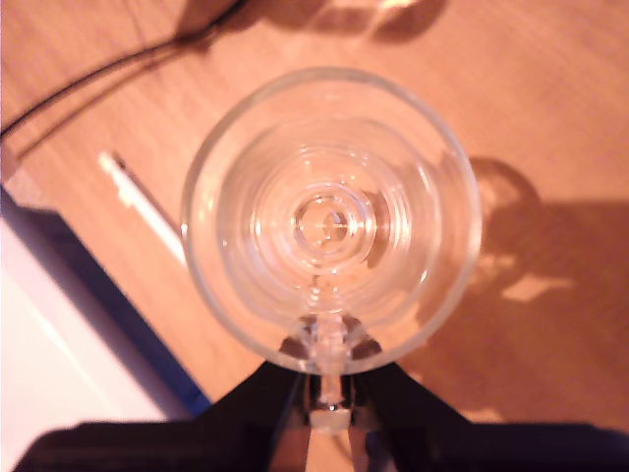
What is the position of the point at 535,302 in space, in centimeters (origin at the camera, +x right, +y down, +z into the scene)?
(10.5, 3.3, 22.0)

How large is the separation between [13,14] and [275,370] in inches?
10.99

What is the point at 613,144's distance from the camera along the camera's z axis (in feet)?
0.693

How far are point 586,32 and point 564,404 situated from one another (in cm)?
17.9

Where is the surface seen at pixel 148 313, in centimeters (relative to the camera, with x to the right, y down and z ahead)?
(-9.7, 4.4, 25.5)

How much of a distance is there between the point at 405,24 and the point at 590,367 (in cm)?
19.1

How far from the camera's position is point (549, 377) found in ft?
0.727

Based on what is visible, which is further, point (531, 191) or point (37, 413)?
point (37, 413)

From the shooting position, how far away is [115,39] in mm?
247

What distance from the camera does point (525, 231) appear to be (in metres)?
0.219

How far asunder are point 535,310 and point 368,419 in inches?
6.40

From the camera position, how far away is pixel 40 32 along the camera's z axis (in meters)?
0.254

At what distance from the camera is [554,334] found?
0.220m

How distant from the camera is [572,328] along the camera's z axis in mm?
219

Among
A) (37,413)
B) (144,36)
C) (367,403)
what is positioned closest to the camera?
(367,403)

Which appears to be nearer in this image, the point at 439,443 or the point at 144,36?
the point at 439,443

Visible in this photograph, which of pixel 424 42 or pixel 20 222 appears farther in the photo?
pixel 20 222

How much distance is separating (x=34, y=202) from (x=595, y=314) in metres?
0.318

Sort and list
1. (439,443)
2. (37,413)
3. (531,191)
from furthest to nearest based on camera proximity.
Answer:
(37,413), (531,191), (439,443)

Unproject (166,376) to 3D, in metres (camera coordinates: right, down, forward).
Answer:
(-0.097, 0.089, 0.284)

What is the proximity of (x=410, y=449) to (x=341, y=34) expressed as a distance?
0.212 metres

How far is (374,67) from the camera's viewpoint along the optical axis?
22.6cm

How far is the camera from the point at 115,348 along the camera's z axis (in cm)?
26.8
